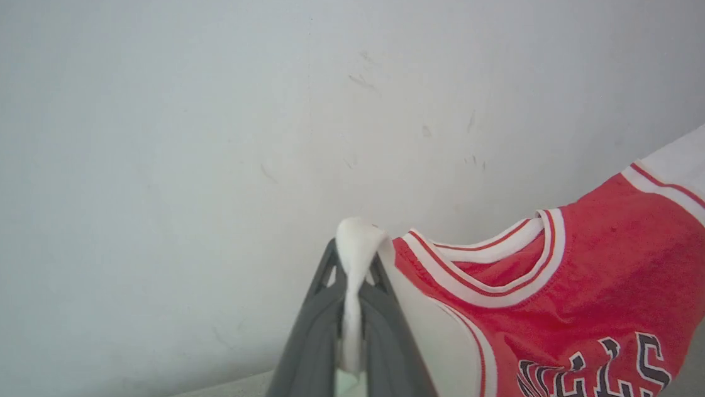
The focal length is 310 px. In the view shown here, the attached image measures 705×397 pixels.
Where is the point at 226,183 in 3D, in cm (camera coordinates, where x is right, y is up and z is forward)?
(-14.9, 1.7, 36.7)

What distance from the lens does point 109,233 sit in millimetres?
365

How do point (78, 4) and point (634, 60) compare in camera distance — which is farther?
point (634, 60)

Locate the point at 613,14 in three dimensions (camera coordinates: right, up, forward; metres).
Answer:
(0.324, 0.230, 0.364)

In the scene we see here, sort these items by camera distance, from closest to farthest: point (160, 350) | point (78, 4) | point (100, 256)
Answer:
point (78, 4)
point (100, 256)
point (160, 350)

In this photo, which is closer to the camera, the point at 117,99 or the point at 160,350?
the point at 117,99

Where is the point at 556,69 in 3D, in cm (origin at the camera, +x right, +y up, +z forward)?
(25.9, 16.5, 38.5)

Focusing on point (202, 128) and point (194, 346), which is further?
point (194, 346)

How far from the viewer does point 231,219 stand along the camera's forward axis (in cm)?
39.1

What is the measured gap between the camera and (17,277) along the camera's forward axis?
1.197 feet

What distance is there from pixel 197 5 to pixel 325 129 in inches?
6.51

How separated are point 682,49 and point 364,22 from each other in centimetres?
47.3

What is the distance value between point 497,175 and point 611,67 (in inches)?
8.14

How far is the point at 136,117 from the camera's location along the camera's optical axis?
0.31 m

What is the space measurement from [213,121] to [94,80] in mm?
108

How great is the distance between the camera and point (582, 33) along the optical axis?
0.37 meters

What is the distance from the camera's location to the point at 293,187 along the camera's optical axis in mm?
388

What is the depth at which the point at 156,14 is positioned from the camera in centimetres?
27.4

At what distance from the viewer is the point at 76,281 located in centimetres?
38.4

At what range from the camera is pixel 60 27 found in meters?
0.26

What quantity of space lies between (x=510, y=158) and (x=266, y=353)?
18.45 inches

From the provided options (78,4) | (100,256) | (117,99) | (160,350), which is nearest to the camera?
(78,4)

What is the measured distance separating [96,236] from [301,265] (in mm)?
250
